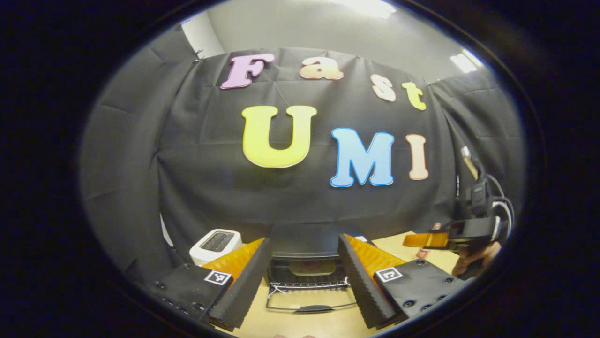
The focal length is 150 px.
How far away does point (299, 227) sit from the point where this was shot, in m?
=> 0.534m
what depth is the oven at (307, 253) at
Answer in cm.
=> 34.7cm
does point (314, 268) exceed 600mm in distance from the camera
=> no
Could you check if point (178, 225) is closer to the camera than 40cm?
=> no
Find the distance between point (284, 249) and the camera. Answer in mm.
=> 364mm
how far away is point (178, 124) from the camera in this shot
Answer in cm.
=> 56.4cm
